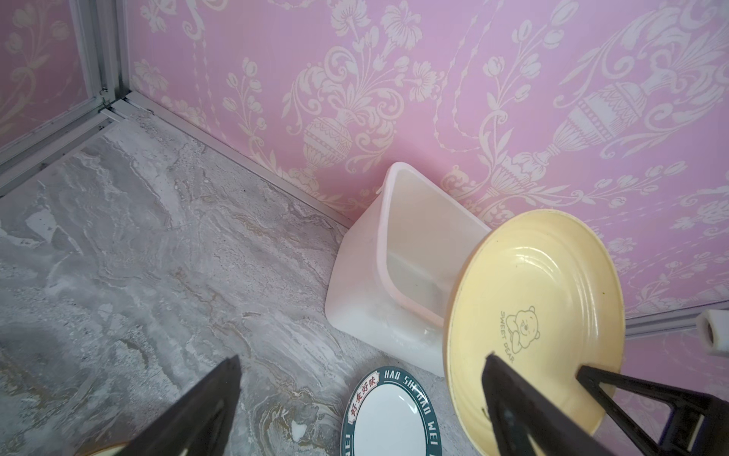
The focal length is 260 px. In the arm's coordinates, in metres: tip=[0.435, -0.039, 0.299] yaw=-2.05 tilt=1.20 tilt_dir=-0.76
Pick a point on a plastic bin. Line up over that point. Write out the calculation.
Plastic bin: at (354, 284)
Going straight down, the gripper lands at: (212, 408)
Error right in the picture ~ 0.110 m
Error up in the picture ~ 0.124 m
Picture right, in the arm's axes = (cos(yaw), sin(yaw)) = (cos(-2.05), sin(-2.05)) = (-0.461, -0.887)
Picture up, in the arm's axes = (-sin(yaw), cos(yaw)) = (0.887, -0.461)
Move = error right * picture right + error up * picture up = 0.110 * (-0.461, -0.887) + 0.124 * (0.887, -0.461) = (0.059, -0.155) m
New position = tip + move = (0.435, -0.039) + (0.059, -0.155) = (0.494, -0.194) m
Length of the move = sqrt(0.059**2 + (-0.155)**2) = 0.166 m
Lined up to begin with (within 0.02 m)? 0.166 >= 0.02, so no
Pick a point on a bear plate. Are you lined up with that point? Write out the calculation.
Bear plate: at (533, 327)
Going straight down, the gripper lands at: (212, 408)
Error right in the picture ~ 0.209 m
Error up in the picture ~ 0.052 m
Picture right, in the arm's axes = (cos(yaw), sin(yaw)) = (cos(-2.05), sin(-2.05)) = (-0.461, -0.887)
Picture up, in the arm's axes = (-sin(yaw), cos(yaw)) = (0.887, -0.461)
Move = error right * picture right + error up * picture up = 0.209 * (-0.461, -0.887) + 0.052 * (0.887, -0.461) = (-0.050, -0.209) m
New position = tip + move = (0.435, -0.039) + (-0.050, -0.209) = (0.385, -0.248) m
Length of the move = sqrt((-0.050)**2 + (-0.209)**2) = 0.215 m
Lined up (within 0.02 m)? 0.215 >= 0.02, so no
